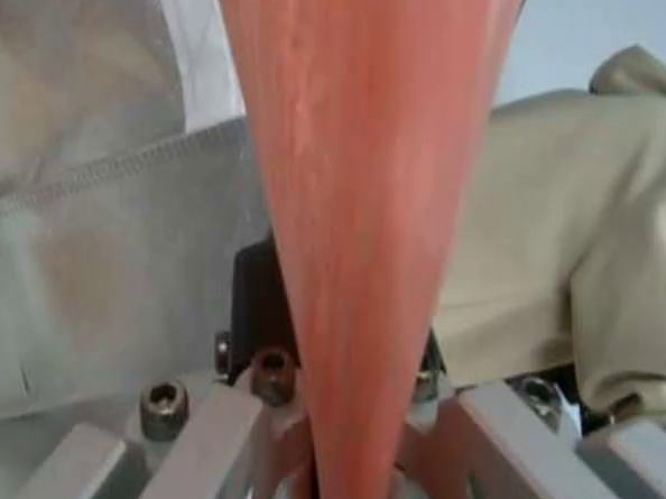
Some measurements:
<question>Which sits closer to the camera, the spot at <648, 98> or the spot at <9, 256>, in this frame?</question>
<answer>The spot at <9, 256></answer>
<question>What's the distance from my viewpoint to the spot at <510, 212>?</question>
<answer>32.3 in</answer>
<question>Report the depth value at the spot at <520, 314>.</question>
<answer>32.7 in</answer>
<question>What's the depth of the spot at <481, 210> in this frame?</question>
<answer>32.6 in</answer>
